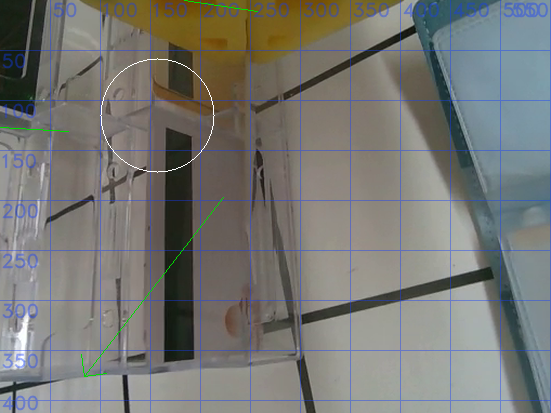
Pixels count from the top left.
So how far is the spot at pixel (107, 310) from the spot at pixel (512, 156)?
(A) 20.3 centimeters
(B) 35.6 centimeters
(A) 20.3 centimeters
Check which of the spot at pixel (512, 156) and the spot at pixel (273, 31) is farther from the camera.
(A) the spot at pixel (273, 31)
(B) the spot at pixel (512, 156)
(B) the spot at pixel (512, 156)
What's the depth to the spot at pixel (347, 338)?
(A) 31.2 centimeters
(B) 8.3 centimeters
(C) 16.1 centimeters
(C) 16.1 centimeters
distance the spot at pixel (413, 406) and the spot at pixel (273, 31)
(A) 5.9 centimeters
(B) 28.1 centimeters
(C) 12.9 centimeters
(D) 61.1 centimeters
(C) 12.9 centimeters
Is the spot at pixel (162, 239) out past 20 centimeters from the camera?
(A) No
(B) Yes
(A) No
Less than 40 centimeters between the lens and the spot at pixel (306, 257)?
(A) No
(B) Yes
(B) Yes
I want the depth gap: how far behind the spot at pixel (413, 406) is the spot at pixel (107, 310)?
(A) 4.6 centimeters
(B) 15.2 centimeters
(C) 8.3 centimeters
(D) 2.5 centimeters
(C) 8.3 centimeters
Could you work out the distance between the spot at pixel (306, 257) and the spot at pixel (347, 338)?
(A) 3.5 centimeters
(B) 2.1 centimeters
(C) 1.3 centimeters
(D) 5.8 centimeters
(A) 3.5 centimeters
